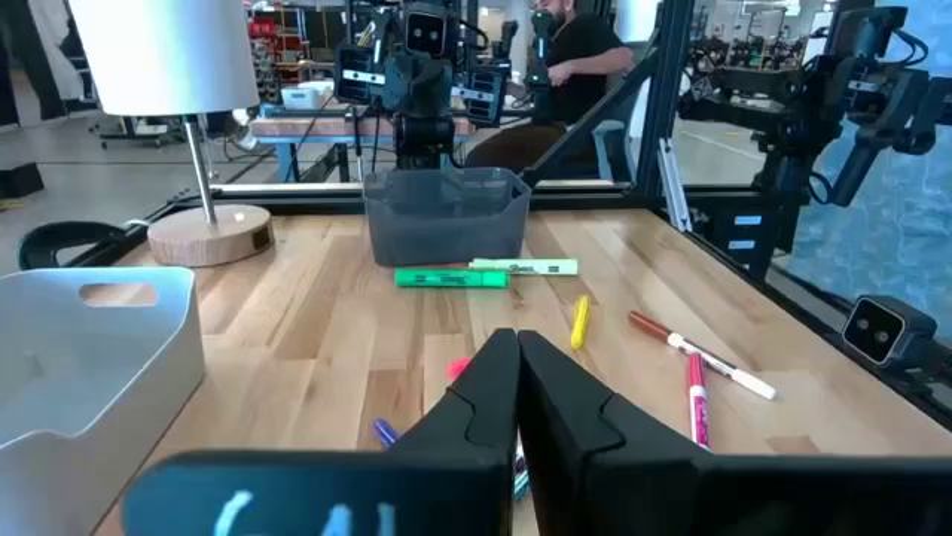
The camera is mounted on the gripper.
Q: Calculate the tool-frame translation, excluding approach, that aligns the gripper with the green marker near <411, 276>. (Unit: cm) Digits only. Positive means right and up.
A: -8.4, -12.5
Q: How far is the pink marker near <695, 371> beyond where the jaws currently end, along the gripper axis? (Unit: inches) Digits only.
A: 9.0
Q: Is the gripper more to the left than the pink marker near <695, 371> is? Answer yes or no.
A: Yes
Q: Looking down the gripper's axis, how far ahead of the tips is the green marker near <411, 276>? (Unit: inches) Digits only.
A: 15.3
